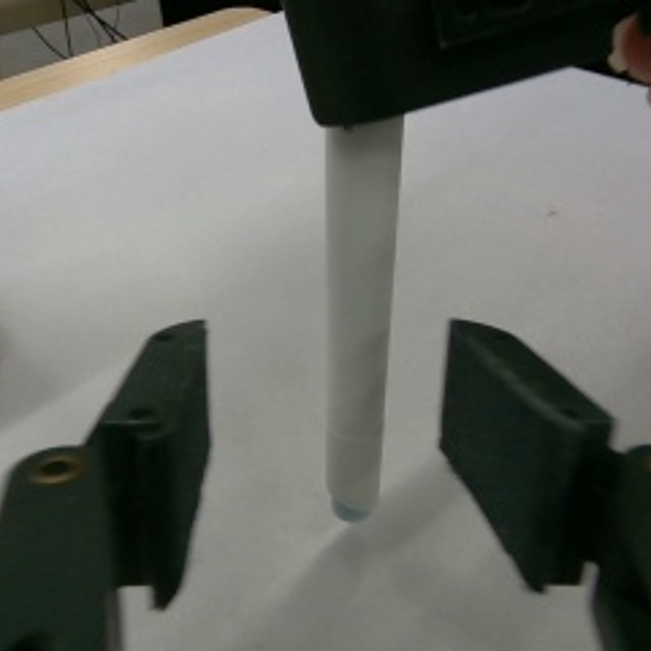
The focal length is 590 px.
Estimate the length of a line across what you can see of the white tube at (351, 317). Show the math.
Actual size ≈ 1.1 cm
Endpoints: (328, 316), (388, 319)
Size in pixels = √((388 − 328)² + (319 − 316)²) = 60 px
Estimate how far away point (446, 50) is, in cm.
7.5
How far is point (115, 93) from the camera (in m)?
0.360
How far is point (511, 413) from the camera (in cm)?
8.1
